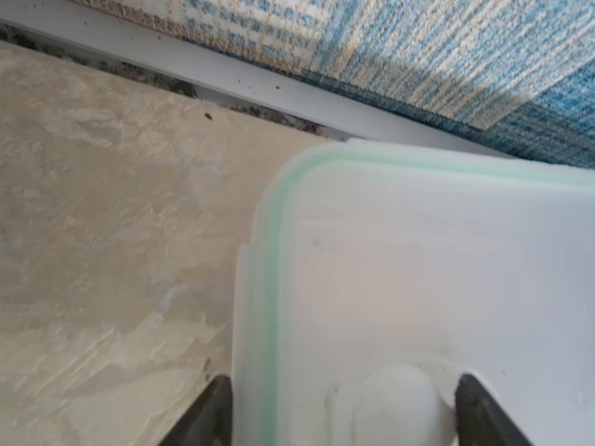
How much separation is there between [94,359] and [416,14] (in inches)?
7.28

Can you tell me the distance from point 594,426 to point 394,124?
0.168 metres

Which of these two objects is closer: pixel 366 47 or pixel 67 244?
pixel 67 244

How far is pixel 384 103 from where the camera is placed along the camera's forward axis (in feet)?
0.711

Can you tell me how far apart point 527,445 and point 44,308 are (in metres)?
0.158

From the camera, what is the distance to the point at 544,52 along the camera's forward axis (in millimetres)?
158

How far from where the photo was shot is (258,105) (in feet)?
0.660

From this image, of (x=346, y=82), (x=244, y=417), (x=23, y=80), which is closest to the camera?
(x=244, y=417)

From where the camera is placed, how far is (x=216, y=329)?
159 millimetres

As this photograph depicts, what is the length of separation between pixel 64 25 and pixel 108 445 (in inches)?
6.42

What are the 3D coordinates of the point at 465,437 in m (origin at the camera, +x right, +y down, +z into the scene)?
(0.041, 0.048, 0.086)

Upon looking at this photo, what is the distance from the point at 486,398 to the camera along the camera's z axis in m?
0.080

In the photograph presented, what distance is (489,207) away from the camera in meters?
0.129

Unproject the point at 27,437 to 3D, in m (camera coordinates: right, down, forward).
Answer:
(-0.088, 0.066, 0.139)

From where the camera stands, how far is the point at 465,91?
0.643 ft

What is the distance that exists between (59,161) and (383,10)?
0.493 feet

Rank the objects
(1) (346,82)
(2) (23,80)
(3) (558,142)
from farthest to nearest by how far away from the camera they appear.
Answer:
1. (3) (558,142)
2. (1) (346,82)
3. (2) (23,80)

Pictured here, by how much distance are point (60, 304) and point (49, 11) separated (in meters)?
0.120

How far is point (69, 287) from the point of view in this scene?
151 mm

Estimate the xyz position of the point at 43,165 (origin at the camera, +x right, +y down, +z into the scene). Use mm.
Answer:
(-101, -23, 158)

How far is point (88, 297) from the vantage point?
5.97 inches

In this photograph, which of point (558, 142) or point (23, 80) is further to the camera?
point (558, 142)

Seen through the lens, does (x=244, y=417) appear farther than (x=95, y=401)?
No
